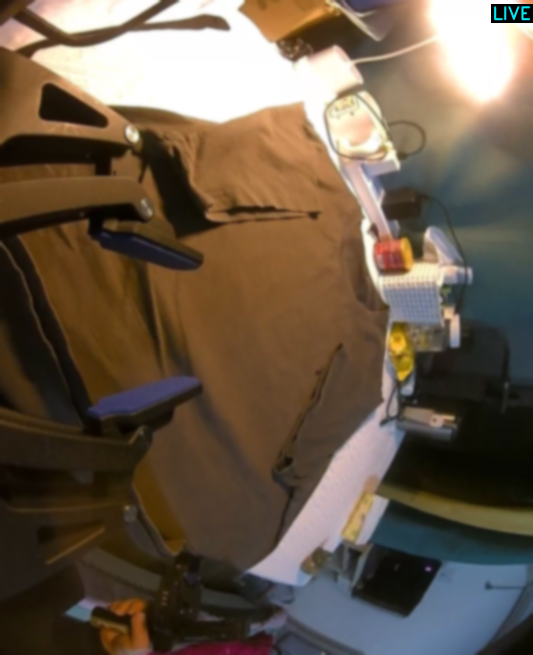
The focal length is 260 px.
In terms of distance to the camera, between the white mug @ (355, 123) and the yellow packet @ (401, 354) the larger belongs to the yellow packet.
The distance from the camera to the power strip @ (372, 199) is three hundred eighty-two millimetres.
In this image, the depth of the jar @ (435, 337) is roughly four hundred twenty-one millimetres.
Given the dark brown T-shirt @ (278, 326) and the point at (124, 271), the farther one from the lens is the dark brown T-shirt @ (278, 326).
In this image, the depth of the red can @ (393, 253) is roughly three hundred ninety-nine millimetres.
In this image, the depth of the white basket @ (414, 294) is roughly three hundred ninety-nine millimetres.
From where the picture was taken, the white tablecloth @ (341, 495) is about three hundred ninety-seven millimetres away.
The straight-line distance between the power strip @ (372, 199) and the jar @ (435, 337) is two hundred seventy-eight millimetres.
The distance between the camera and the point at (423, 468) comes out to seven hundred eighty-five millimetres.
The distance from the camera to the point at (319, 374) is three hundred twelve millimetres.
